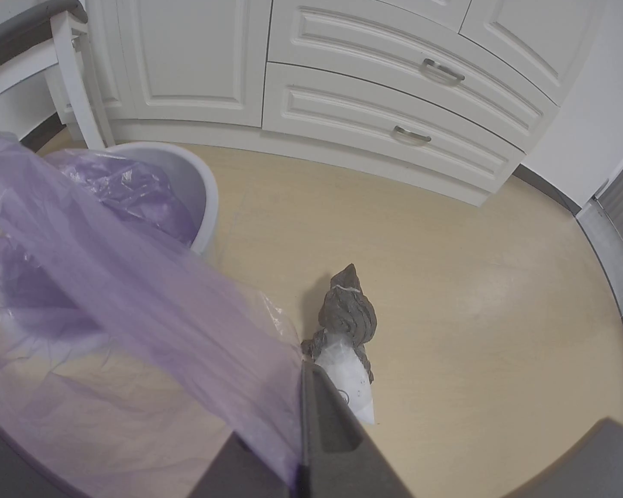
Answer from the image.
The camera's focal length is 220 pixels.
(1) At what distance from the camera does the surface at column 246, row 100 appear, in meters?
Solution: 0.491m from the camera.
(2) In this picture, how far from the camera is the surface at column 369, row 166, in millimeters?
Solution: It's 645mm away.
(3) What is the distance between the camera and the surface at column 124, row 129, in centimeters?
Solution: About 52.8cm.
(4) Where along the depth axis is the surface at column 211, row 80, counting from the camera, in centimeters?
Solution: Depth: 44.2cm.
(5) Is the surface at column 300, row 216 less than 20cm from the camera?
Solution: Nope
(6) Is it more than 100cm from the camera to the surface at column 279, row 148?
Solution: Nope
